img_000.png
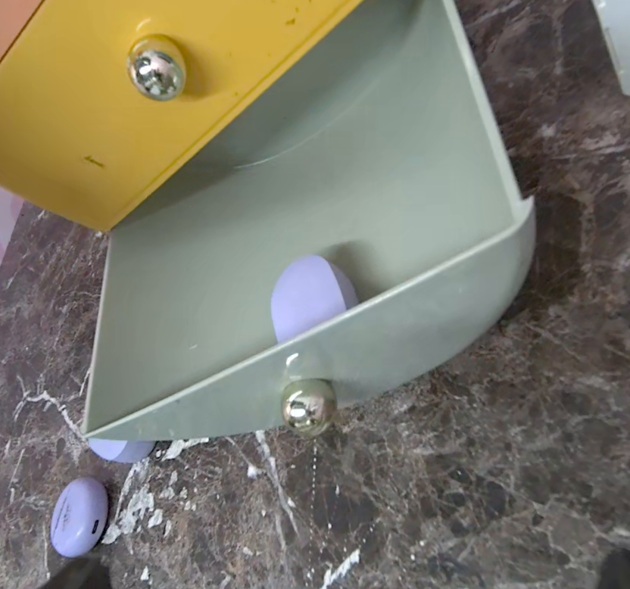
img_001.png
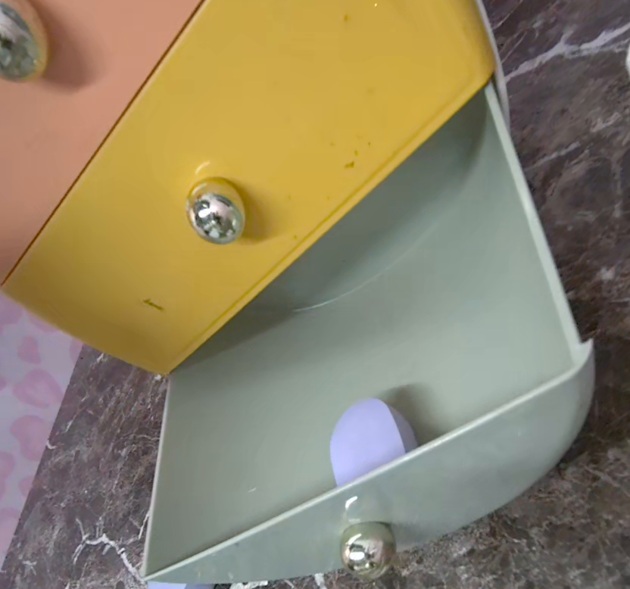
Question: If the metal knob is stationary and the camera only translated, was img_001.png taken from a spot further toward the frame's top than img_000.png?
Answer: yes

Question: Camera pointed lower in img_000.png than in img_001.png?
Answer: yes

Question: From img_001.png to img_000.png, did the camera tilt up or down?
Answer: down

